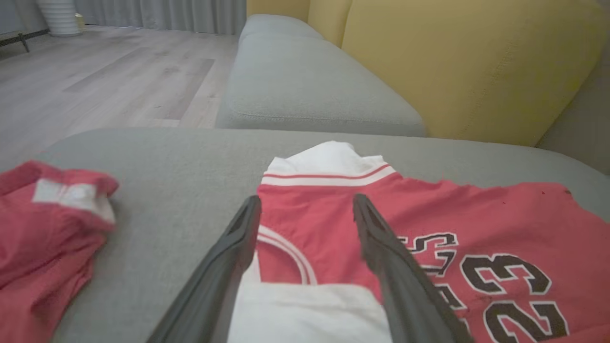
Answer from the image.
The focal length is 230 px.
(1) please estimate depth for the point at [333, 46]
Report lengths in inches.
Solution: 49.4 in
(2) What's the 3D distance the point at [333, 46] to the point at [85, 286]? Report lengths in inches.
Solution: 55.1 in
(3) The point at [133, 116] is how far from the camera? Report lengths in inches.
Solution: 43.7 in
